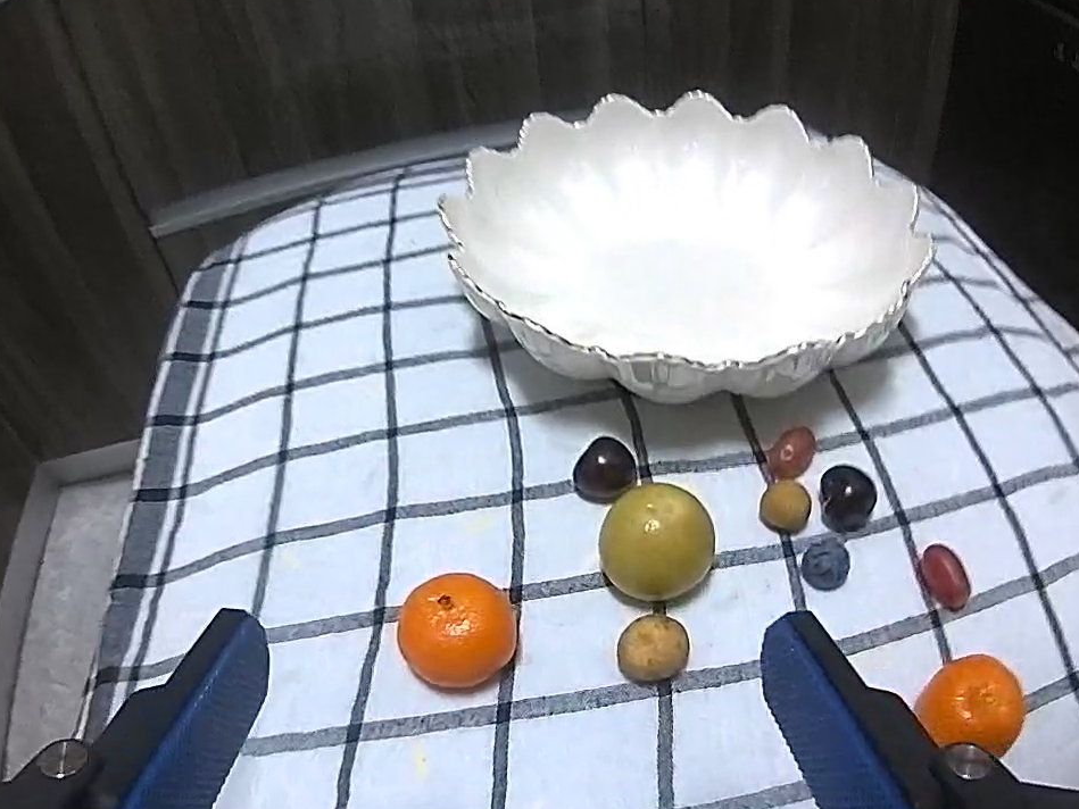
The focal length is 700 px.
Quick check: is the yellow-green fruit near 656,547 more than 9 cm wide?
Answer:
no
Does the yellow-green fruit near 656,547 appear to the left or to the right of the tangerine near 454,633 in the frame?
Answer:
right
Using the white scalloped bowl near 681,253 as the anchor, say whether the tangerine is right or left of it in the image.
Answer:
left
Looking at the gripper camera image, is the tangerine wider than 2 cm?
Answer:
yes
